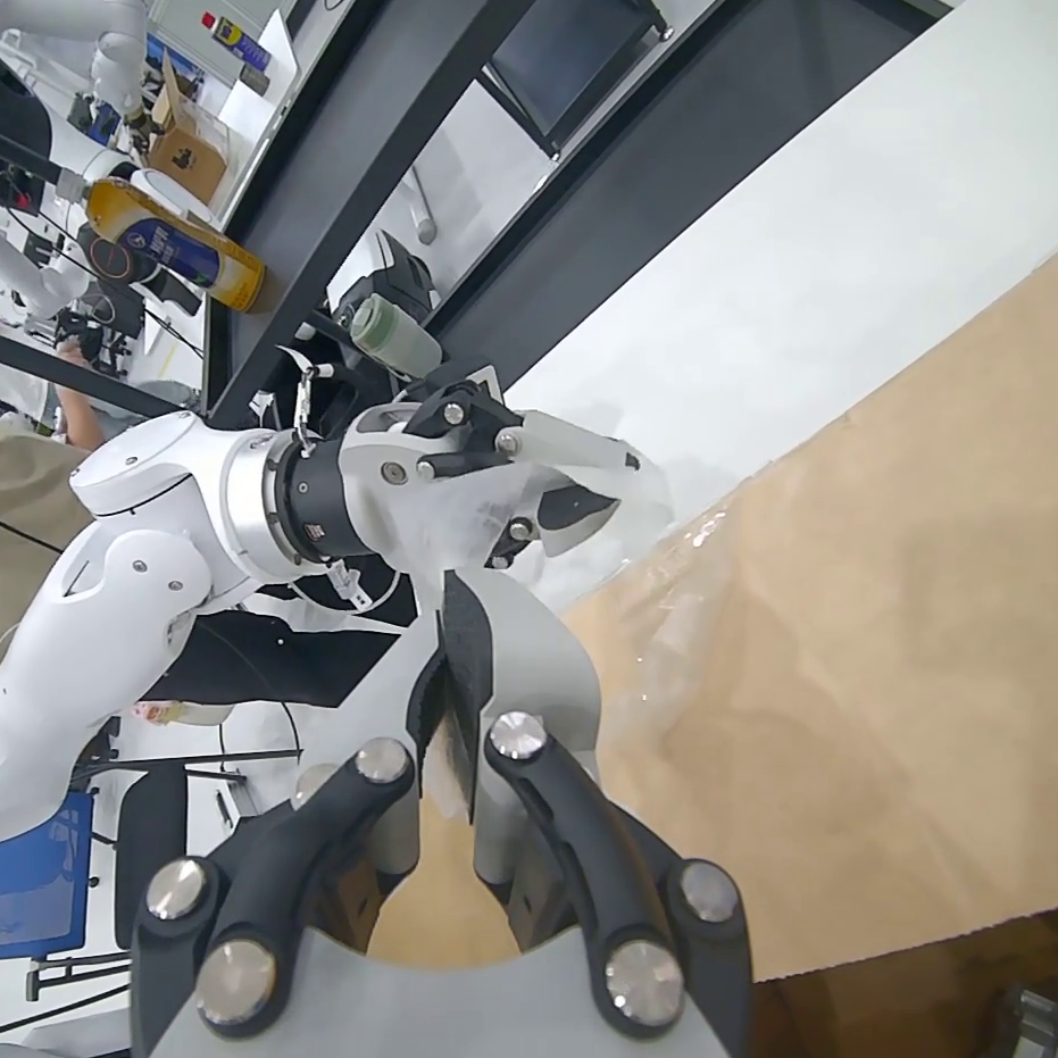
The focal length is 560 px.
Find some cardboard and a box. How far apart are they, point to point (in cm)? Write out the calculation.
Cardboard: at (940, 718), depth ≈ 12.1 cm
Box: at (192, 147), depth ≈ 121.7 cm
Gap in the image plane ≈ 130.2 cm
Depth gap = 121.7 - 12.1 = 109.6 cm
Total distance = sqrt(gap in the image plane^2 + depth gap^2) = sqrt(130.2^2 + 109.6^2) = 170.2 cm
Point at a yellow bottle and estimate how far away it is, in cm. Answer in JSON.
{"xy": [126, 218], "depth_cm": 52.8}
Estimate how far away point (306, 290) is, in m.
0.492
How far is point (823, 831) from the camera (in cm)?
13.5
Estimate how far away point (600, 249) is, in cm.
70.0
